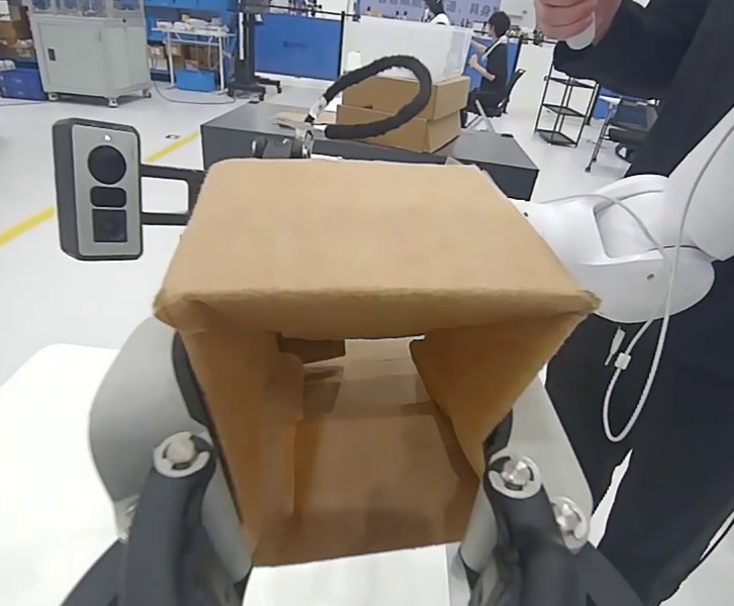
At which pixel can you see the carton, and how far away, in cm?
(354, 250), 9.1 cm

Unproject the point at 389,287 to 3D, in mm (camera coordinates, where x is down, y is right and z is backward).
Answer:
(-3, 4, -83)

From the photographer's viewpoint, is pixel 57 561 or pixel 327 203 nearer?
pixel 327 203

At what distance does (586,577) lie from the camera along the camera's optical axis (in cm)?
8.0

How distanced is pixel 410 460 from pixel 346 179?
7.4 centimetres

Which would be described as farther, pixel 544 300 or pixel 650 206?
pixel 650 206

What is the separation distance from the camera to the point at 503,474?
0.089 m

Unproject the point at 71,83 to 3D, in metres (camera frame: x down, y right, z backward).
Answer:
(-2.231, -2.999, -4.952)

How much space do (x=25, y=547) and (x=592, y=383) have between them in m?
0.749

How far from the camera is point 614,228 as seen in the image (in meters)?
0.394

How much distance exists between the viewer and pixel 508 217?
10.5 centimetres

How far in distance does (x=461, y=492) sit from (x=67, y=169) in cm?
22.8

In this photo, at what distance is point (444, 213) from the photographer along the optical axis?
106 millimetres

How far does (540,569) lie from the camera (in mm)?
72

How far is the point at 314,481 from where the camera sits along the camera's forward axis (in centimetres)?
12.2

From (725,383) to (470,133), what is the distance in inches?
37.63

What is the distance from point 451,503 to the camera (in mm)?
119

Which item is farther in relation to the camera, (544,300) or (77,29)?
(77,29)
